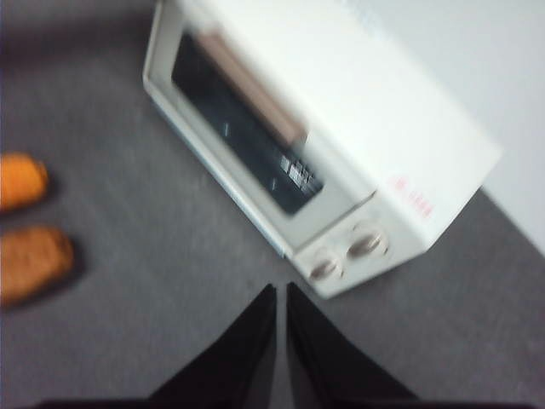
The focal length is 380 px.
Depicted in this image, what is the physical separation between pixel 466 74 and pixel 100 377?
27.67 inches

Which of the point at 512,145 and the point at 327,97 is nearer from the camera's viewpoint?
the point at 327,97

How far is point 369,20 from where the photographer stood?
17.79 inches

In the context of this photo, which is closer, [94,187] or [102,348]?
[102,348]

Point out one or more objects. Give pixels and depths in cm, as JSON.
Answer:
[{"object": "oven", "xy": [341, 128], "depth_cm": 33.8}]

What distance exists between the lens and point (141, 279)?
16.01 inches

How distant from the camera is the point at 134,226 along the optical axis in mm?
430

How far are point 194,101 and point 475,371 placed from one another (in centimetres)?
52.7

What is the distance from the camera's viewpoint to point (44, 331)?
0.350m

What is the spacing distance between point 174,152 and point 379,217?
284 millimetres

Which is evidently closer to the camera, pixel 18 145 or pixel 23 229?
pixel 23 229

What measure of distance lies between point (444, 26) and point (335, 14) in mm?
339

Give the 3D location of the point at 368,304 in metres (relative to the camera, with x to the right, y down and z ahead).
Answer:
(0.120, 0.137, 0.519)

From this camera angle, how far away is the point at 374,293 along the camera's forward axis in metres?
0.532

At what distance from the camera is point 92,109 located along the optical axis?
0.473m

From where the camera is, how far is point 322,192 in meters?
0.372

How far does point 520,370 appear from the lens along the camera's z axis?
582mm

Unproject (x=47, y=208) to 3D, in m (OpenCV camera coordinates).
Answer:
(-0.240, 0.005, 0.399)
